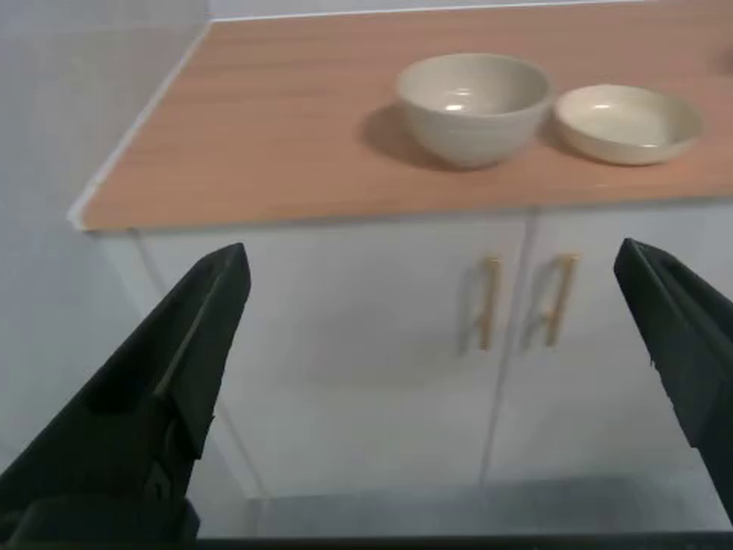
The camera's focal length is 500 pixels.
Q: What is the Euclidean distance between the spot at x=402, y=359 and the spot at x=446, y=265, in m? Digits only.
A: 0.147
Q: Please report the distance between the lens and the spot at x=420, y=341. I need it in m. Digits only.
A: 0.544
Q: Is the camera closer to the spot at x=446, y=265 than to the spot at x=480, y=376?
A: yes
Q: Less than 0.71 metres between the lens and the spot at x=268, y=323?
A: yes
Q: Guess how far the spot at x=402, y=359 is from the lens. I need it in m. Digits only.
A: 0.565
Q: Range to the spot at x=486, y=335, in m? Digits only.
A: 0.533
